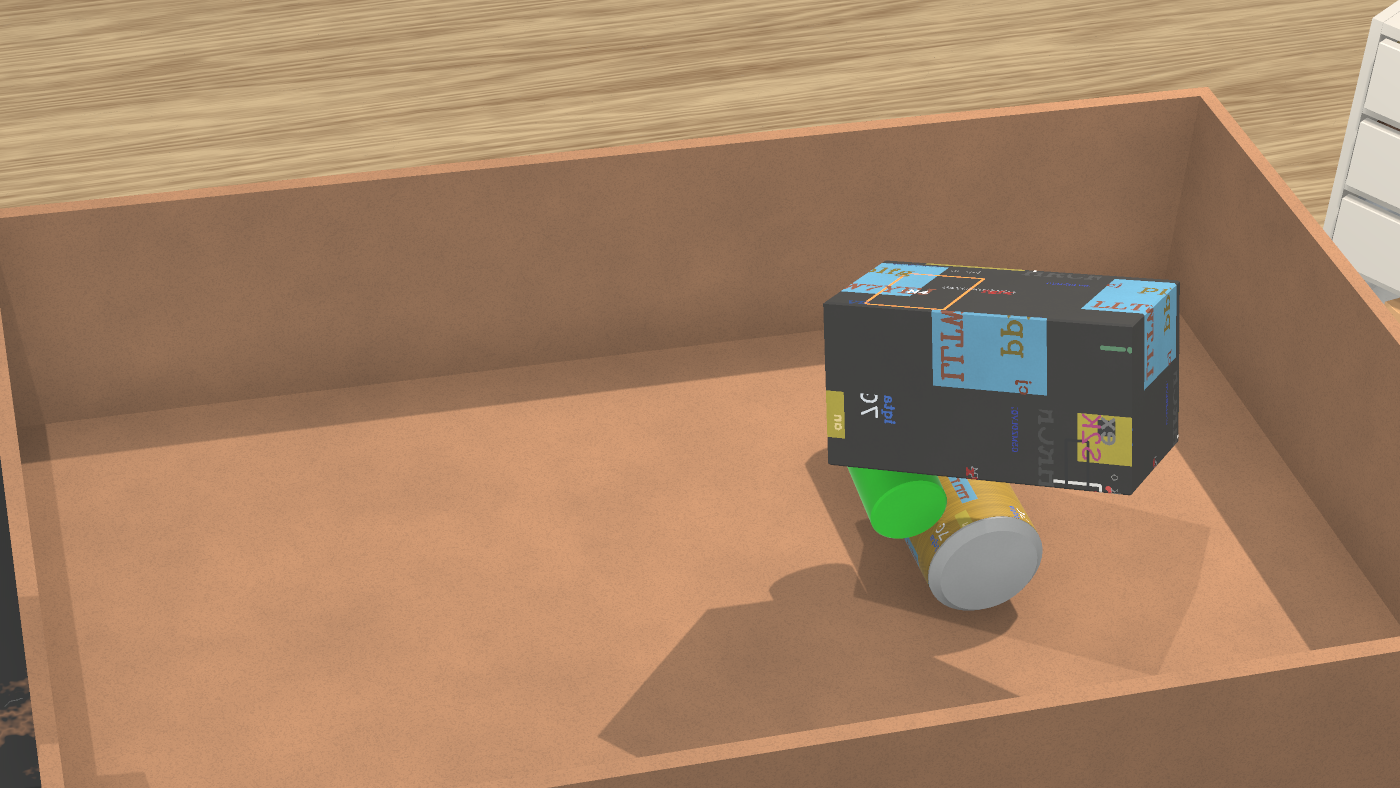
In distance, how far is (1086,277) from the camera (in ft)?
3.723

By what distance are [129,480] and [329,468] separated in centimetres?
9.1

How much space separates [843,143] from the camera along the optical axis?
4.287 feet

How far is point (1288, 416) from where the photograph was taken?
1299 mm

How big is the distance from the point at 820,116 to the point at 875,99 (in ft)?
0.267

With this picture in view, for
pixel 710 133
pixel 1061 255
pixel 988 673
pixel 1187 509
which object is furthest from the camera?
pixel 710 133

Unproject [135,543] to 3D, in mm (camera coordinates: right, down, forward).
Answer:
(-252, 67, 1214)

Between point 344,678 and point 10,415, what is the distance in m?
0.179

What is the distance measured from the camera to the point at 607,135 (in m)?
3.158

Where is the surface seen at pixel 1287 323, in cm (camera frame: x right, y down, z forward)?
(27.8, -3.3, 128.8)

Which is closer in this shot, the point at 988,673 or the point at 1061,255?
the point at 988,673

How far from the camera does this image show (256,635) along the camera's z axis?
1171mm

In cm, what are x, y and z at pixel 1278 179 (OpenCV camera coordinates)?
(27.4, -10.2, 129.1)

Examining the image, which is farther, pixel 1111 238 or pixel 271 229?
pixel 1111 238

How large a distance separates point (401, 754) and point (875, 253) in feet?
1.255

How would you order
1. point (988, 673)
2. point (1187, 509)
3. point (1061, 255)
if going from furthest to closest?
1. point (1061, 255)
2. point (1187, 509)
3. point (988, 673)

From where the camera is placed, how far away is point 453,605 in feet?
3.915

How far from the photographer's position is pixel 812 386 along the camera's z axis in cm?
133.5

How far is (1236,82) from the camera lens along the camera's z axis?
3.338 metres

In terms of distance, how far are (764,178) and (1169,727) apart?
39.4 cm

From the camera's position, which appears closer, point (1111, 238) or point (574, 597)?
point (574, 597)

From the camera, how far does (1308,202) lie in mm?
3130

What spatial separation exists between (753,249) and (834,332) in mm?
219
